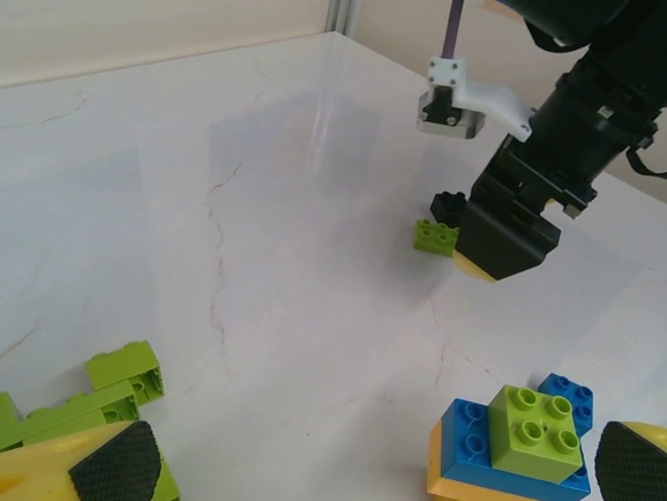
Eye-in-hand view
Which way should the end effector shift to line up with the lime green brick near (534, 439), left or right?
That's right.
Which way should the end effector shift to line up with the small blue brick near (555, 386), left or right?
That's right.
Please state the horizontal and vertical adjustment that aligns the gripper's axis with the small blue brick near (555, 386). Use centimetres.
The alignment correction needed for the small blue brick near (555, 386) in the gripper frame is 12.5 centimetres to the right and 13.0 centimetres down.
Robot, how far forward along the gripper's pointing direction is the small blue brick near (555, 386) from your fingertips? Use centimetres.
About 17.9 centimetres.
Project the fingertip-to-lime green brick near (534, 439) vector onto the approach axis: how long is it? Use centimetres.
The lime green brick near (534, 439) is 6.5 centimetres ahead.
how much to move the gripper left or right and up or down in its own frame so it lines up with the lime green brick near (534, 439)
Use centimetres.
Aligning the claw with the lime green brick near (534, 439) in the gripper's own frame takes 6.3 centimetres to the right and 6.4 centimetres down.
